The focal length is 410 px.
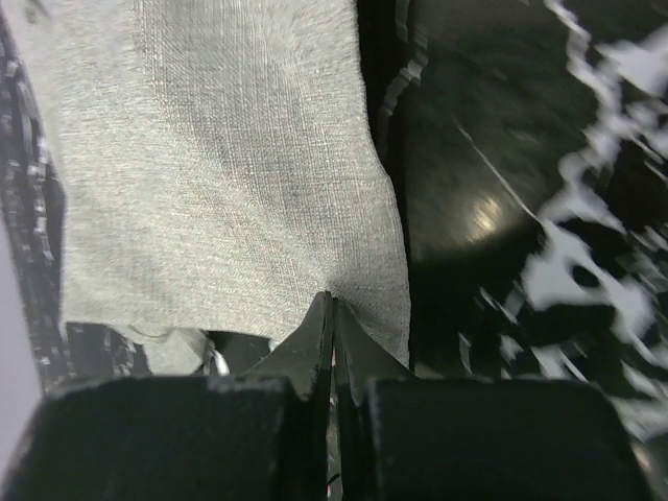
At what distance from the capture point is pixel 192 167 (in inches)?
6.35

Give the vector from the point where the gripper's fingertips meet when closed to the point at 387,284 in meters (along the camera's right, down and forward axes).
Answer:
(0.018, -0.010, -0.015)

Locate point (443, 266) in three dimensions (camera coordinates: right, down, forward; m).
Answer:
(0.031, 0.003, 0.122)

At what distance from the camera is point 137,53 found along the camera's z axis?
159 millimetres

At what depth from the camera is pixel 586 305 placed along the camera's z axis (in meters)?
0.101

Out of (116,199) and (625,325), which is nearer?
(625,325)

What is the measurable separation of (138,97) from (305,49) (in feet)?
0.262

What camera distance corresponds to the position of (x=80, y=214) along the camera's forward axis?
20.0cm

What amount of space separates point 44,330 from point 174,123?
35.1 cm

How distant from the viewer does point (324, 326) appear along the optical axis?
11.3cm

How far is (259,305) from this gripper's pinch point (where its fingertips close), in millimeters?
35

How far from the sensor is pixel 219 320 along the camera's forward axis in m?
0.180

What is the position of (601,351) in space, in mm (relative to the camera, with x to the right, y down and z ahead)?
(66, 24, 101)

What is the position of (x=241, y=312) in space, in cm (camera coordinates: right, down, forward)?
(-4.1, 2.4, 17.2)

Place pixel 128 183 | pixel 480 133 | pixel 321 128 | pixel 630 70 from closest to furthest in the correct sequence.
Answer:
pixel 630 70 < pixel 480 133 < pixel 321 128 < pixel 128 183

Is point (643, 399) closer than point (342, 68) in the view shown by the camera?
Yes

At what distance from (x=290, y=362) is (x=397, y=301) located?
0.182 ft

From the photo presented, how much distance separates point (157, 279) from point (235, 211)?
0.199 ft

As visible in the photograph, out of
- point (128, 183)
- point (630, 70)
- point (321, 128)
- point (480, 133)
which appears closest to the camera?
point (630, 70)

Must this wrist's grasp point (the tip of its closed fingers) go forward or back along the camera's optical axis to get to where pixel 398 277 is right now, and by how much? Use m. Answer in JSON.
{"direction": "back", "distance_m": 0.018}

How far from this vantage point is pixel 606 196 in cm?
9.3

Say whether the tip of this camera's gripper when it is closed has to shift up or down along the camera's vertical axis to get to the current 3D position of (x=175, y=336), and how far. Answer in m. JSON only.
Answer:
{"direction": "down", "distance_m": 0.026}

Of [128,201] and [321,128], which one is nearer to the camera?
[321,128]

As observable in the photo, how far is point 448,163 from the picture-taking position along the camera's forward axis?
114 mm

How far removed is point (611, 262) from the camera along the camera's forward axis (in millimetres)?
95

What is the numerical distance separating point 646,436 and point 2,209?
1.646 ft

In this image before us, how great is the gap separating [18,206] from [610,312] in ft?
1.440
